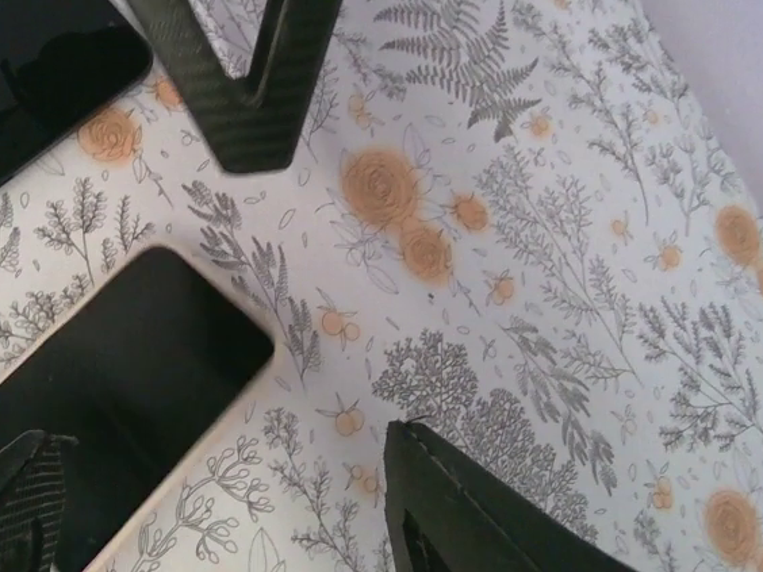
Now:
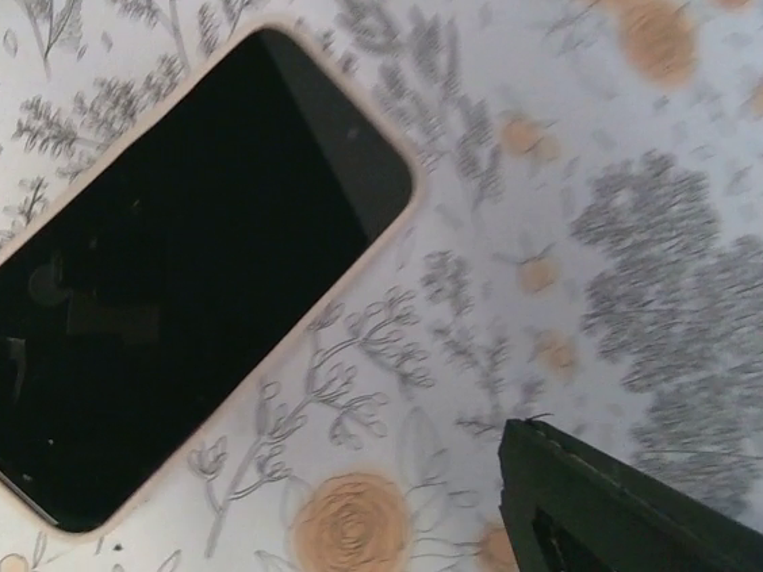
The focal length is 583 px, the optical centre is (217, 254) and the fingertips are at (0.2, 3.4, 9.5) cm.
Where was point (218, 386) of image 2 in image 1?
[115, 512]
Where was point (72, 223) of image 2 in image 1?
[4, 395]
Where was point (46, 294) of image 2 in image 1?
out of view
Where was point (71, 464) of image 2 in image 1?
out of view
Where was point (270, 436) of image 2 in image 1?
[149, 555]
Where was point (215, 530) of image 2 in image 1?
out of view
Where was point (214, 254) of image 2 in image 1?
[108, 416]
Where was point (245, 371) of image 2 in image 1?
[139, 500]
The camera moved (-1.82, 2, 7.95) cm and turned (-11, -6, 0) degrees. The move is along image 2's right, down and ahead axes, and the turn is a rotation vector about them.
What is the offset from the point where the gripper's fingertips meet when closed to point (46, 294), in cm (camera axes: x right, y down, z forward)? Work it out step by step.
Same point in image 1: out of view, so can't triangulate
Depth ≈ 15.7 cm
Right of the camera = (x - centre x) * depth / focal length = (46 - 217) * 15.7 / 583 = -4.6 cm
Down from the camera = (y - centre y) * depth / focal length = (294 - 254) * 15.7 / 583 = 1.1 cm
From the fingertips = (right, down, depth) - fingertips = (-4.6, 1.1, 15.7) - (0.2, 3.4, 9.5) = (-4.8, -2.3, 6.2) cm
Between the fingers? no
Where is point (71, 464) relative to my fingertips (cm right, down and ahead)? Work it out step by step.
Same point in image 1: out of view, so can't triangulate
Depth ≈ 15.7 cm
Right of the camera = (x - centre x) * depth / focal length = (71 - 217) * 15.7 / 583 = -3.9 cm
Down from the camera = (y - centre y) * depth / focal length = (464 - 254) * 15.7 / 583 = 5.7 cm
From the fingertips = (right, down, depth) - fingertips = (-3.9, 5.7, 15.7) - (0.2, 3.4, 9.5) = (-4.1, 2.3, 6.2) cm
Between the fingers? no
